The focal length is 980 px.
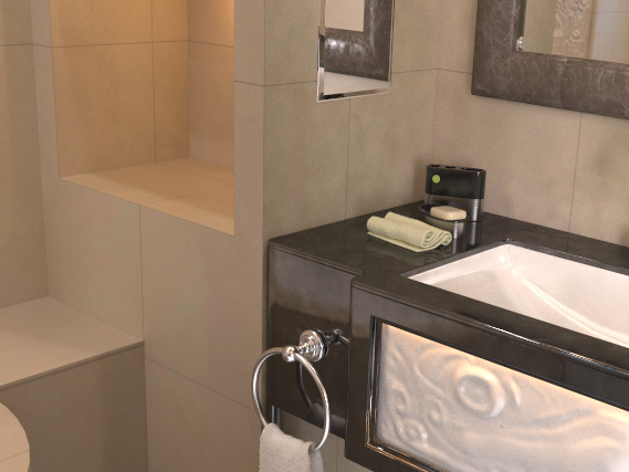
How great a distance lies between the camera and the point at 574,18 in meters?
1.81

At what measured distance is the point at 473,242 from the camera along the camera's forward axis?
1.84 m

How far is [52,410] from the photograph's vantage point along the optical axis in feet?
6.68

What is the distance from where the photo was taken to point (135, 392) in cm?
218

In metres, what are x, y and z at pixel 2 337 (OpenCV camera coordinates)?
(-0.67, 0.22, 2.17)

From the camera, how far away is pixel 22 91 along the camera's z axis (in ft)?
7.41

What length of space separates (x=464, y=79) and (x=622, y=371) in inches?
36.0

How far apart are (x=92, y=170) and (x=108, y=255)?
25 cm

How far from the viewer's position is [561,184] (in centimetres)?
192

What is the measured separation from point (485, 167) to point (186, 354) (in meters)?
0.74

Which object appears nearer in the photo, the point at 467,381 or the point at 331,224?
the point at 467,381

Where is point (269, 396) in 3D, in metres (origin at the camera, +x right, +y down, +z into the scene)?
(-0.09, 0.31, 1.90)

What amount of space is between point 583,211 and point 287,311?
0.61m

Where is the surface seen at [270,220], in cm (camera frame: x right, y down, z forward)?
(-8, -3, 183)

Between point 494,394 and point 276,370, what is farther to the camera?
point 276,370

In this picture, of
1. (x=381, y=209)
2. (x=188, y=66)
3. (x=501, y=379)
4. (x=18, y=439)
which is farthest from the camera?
(x=188, y=66)

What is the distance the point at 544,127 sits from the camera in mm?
1924

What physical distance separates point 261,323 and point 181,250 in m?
0.25

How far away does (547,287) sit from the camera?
71.7 inches

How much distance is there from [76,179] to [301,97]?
27.8 inches

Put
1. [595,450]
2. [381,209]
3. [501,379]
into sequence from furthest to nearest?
[381,209] > [501,379] > [595,450]

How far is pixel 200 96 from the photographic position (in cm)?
246

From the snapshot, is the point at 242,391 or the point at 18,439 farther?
the point at 242,391
